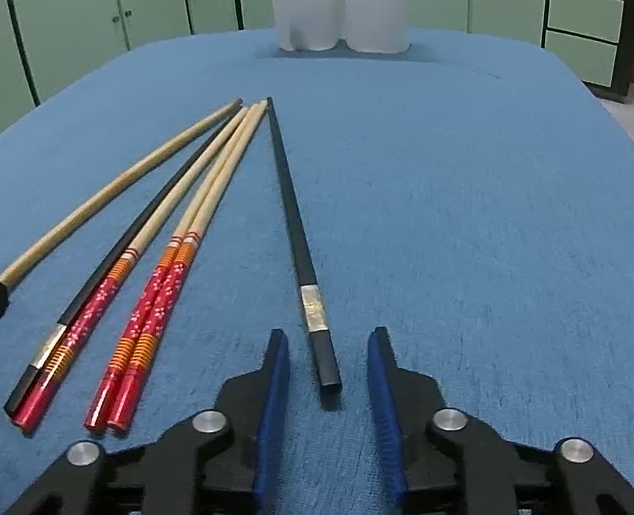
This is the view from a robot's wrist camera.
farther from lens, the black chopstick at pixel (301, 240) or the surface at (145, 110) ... the surface at (145, 110)
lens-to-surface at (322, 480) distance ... 9.9 cm
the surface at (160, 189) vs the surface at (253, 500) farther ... the surface at (160, 189)
